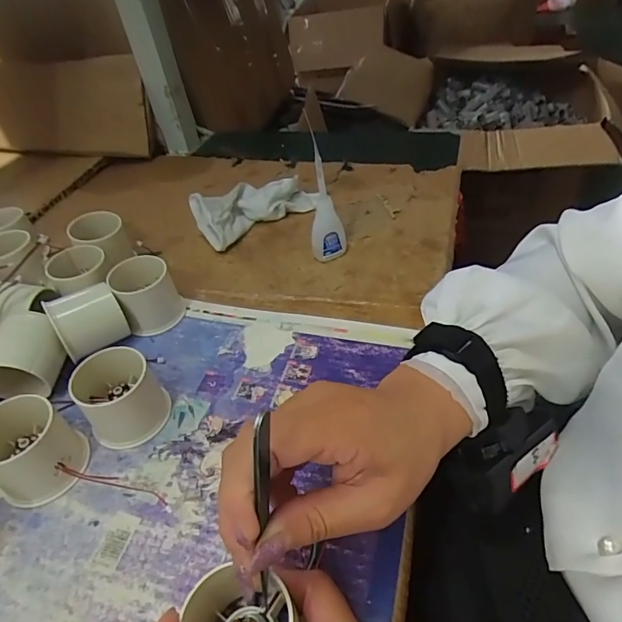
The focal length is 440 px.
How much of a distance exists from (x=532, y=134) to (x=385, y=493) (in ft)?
4.18

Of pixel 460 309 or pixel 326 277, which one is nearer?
pixel 460 309

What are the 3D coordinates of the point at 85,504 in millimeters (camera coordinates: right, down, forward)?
(-146, 125, 284)

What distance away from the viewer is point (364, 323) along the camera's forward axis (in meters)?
0.38

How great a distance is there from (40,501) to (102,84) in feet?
1.84

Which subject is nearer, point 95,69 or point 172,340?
point 172,340

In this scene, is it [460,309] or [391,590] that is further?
[460,309]

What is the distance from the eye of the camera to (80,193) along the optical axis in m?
0.60

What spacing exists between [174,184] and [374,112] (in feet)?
2.62

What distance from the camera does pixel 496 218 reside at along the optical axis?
52.12 inches

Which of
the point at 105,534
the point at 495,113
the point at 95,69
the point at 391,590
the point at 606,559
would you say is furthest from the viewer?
the point at 495,113

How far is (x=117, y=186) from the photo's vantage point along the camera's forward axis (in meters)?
0.61

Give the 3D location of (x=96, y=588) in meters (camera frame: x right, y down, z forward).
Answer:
(-0.122, 0.157, 0.248)

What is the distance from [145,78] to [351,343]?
1.678ft

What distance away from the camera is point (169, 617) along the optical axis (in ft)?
0.63

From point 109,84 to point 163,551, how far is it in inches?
24.18

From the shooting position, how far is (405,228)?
1.562 feet

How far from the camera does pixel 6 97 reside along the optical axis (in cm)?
60.7

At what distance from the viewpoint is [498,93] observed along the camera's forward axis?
155.3 cm

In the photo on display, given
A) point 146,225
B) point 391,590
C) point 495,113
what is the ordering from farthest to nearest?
point 495,113
point 146,225
point 391,590

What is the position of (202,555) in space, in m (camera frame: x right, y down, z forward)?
(-0.063, 0.143, 0.256)

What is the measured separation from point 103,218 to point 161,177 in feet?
0.64

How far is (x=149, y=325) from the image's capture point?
389mm
